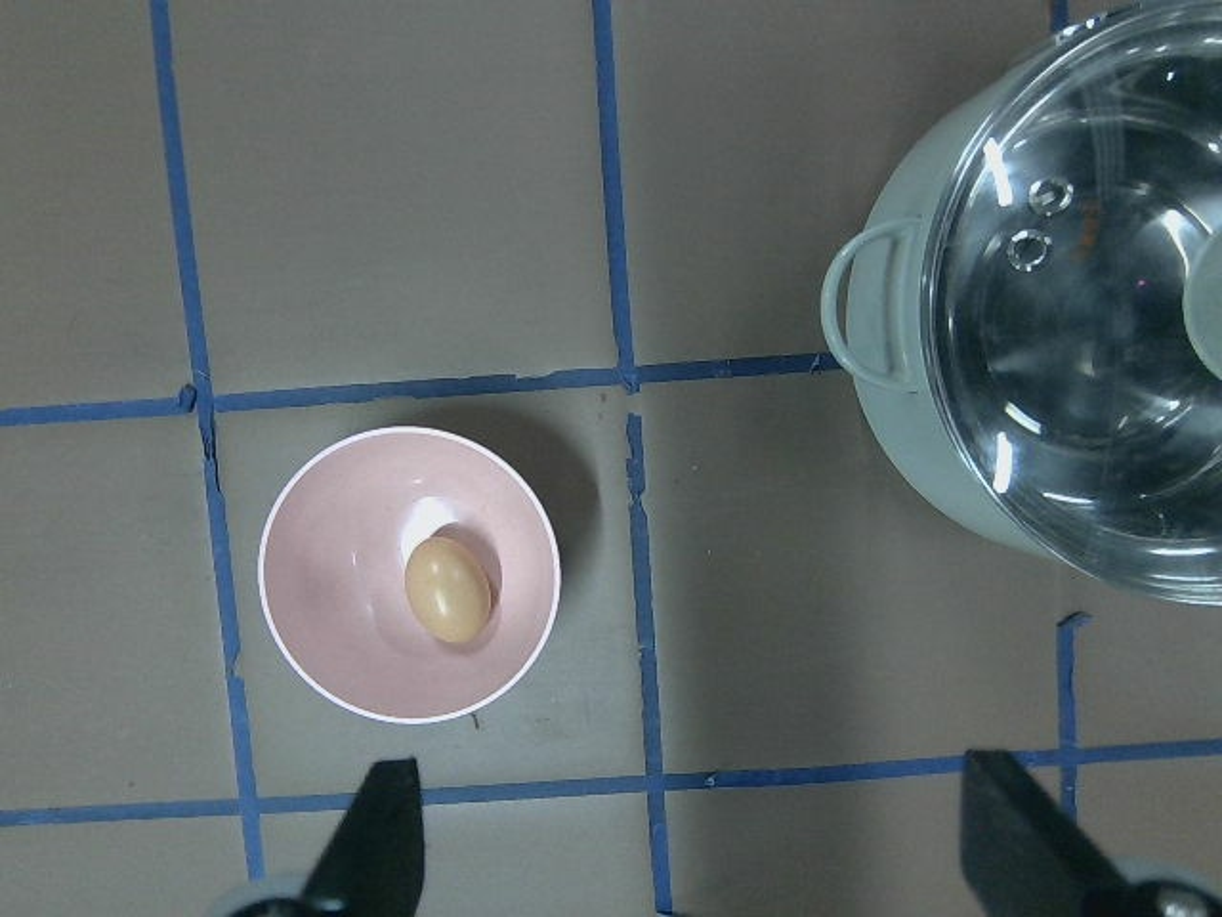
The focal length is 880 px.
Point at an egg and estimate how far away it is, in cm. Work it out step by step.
Position in the image: (443, 577)
Edge pixels: (412, 554), (483, 626)
Span in pixels = sqrt((483 - 412)^2 + (626 - 554)^2) = 101 px
True span ≈ 5.4 cm
Distance = focal length * true span / span in pixels = 880 * 5.4 / 101 = 47.0 cm
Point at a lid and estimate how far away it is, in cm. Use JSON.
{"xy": [1075, 258], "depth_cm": 43.0}
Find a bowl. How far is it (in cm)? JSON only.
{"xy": [388, 488], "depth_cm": 49.2}
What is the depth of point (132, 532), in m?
0.505
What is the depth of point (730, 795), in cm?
51.6
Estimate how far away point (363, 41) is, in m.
0.476
